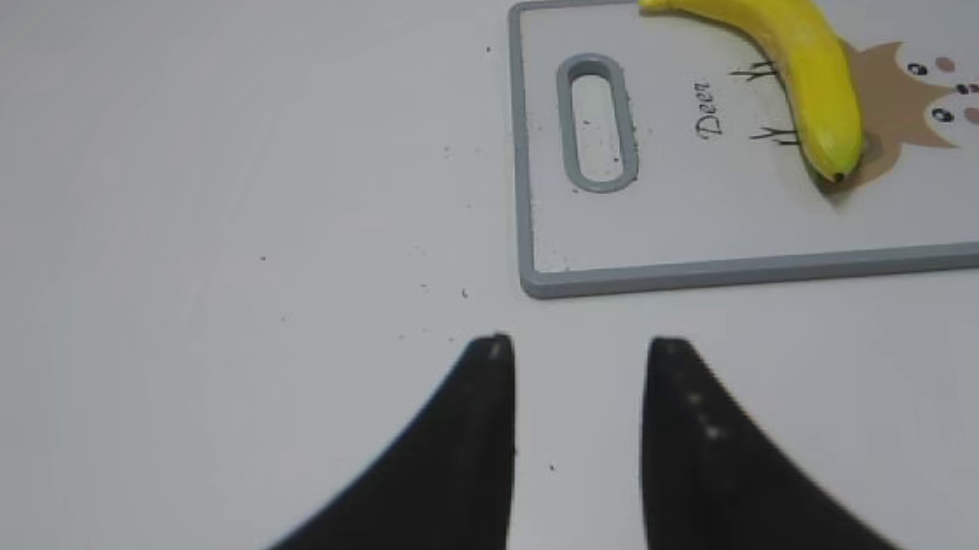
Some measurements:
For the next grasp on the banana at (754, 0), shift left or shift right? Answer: right
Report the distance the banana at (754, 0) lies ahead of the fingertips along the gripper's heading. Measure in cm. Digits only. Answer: 40.6
